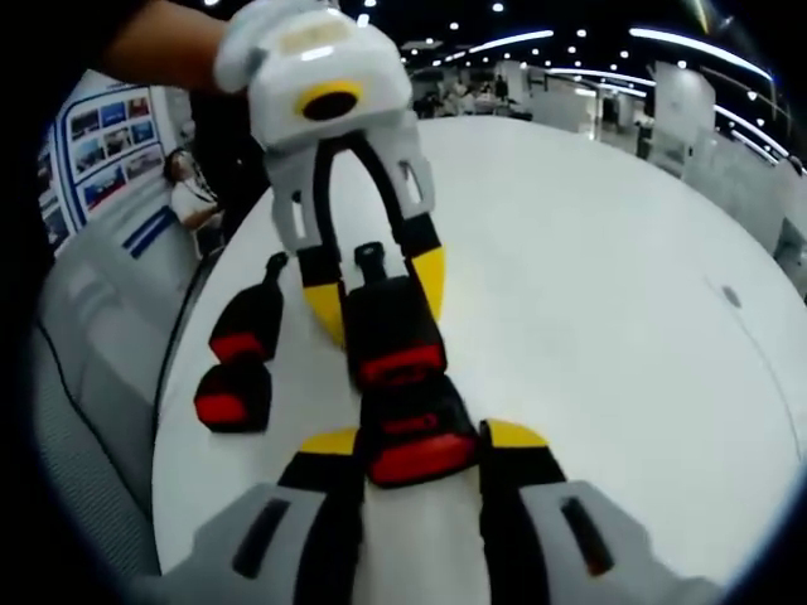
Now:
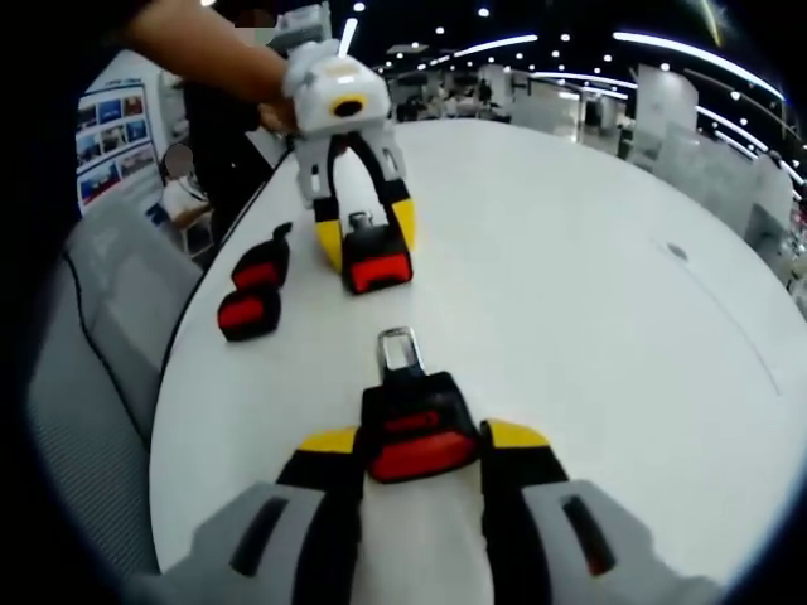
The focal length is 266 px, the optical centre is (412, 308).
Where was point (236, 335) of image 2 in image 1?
[221, 429]
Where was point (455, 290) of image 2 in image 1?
[500, 387]
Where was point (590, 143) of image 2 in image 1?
[608, 140]
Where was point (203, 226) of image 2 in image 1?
[214, 227]
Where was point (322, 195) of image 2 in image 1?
[308, 244]
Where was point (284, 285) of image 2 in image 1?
[274, 357]
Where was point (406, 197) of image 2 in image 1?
[434, 244]
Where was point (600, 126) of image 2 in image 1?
[618, 123]
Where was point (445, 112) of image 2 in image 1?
[463, 109]
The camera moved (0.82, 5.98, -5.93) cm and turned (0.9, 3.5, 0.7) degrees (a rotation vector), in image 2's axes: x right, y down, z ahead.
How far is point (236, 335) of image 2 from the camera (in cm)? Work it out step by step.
Match in image 1: (221, 429)
Lens distortion: too large to triangulate
Depth by eye ≈ 17.3 cm
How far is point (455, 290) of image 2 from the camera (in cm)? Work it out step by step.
Match in image 1: (500, 387)
Lens distortion: small
With the camera's turn undone = (500, 387) rotated by (-0.9, -3.5, -0.7) degrees = (484, 389)
Shift in y = 389 − 290 = 99 px
Pixels from centre = 389 − 308 = 81 px
Depth = (focal length × move down − pixels from centre × move ahead) / shift = (266 × 5.98 − 81 × (-5.93)) / 99 = (1590.68 − (-480.33)) / 99 = 2071.01 / 99 = 20.9 cm
